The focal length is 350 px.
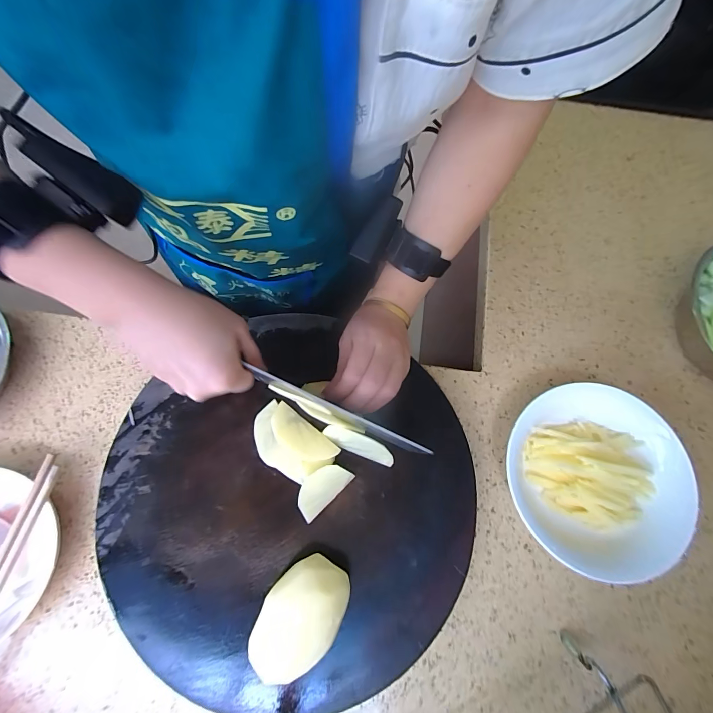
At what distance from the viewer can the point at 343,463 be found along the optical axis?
0.356 metres

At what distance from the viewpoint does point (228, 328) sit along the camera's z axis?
271mm

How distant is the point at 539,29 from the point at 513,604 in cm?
48.1

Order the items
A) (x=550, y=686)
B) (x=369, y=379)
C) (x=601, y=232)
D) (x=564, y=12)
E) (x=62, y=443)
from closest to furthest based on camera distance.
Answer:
(x=564, y=12) < (x=369, y=379) < (x=550, y=686) < (x=62, y=443) < (x=601, y=232)

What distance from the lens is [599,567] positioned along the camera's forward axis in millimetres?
321

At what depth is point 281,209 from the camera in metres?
0.264

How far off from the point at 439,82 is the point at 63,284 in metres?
0.263

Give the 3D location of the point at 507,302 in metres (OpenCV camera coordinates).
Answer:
(0.201, -0.072, 0.465)

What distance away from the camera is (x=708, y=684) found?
0.352 meters

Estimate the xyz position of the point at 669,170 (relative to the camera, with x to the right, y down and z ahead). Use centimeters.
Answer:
(48.7, -28.9, 54.3)

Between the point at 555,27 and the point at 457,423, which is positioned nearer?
the point at 555,27

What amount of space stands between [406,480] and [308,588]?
5.13 inches

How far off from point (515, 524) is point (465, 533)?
8.2 cm

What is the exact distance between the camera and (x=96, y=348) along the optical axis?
431 mm

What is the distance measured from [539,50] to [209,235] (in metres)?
0.263

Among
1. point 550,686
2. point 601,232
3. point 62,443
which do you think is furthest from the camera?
point 601,232

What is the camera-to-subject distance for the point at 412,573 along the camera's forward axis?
1.091 ft

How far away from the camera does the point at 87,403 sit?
41.2 centimetres

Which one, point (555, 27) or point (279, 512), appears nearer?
point (555, 27)

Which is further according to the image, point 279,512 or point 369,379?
point 279,512

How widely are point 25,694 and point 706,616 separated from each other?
68.5cm

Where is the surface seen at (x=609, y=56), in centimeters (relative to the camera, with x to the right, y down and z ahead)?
(15.6, -18.5, 21.5)

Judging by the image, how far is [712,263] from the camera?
1.371 ft
